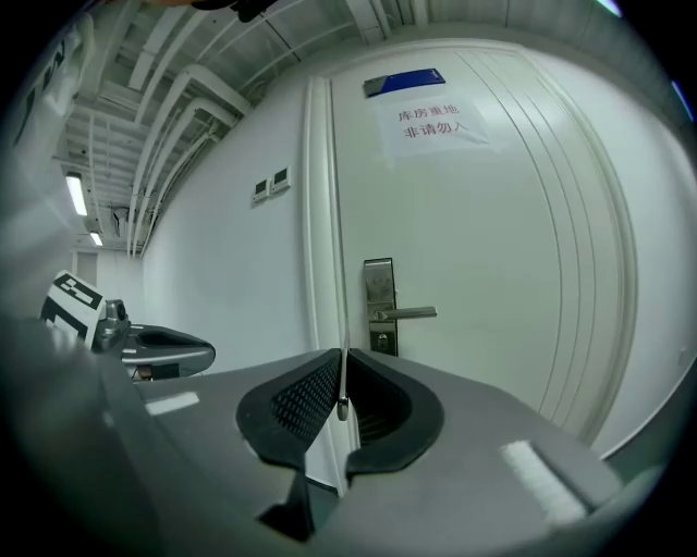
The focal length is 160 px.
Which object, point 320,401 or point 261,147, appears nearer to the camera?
point 320,401

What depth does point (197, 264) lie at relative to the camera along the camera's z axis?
2.602 ft

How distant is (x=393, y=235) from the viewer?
374 mm

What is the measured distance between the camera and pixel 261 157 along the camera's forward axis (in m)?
0.578

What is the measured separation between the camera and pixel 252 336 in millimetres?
570

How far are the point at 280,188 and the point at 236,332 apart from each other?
1.996 ft

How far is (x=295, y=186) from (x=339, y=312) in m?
0.428

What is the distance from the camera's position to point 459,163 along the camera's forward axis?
31.0 centimetres

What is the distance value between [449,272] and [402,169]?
0.911 ft

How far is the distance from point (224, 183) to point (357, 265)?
88.7cm

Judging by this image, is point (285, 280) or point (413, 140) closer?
point (413, 140)

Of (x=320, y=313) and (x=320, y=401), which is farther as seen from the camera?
(x=320, y=313)

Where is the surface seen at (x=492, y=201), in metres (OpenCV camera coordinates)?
(0.325, -0.169, 0.286)

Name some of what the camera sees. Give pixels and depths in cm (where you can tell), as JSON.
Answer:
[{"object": "key", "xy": [342, 374]}, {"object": "lock plate", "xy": [379, 305], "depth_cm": 37.6}]

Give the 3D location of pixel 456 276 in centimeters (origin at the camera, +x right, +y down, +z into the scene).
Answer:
(23.3, 0.2, 32.2)

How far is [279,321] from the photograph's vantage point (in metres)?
0.510

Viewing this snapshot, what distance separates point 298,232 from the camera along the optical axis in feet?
1.582

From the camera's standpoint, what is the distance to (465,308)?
0.313 meters
